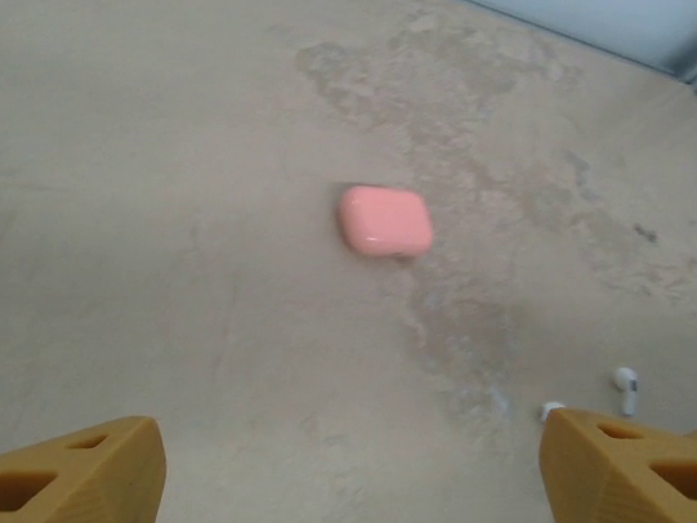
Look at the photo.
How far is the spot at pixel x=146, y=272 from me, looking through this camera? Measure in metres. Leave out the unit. 0.242
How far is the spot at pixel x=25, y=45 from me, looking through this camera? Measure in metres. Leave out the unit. 0.267
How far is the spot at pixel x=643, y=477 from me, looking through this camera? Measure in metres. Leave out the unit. 0.064
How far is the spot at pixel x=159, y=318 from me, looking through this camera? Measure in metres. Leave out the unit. 0.234
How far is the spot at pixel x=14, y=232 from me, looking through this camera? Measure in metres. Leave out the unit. 0.222
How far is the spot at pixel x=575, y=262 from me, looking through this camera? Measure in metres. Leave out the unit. 0.407
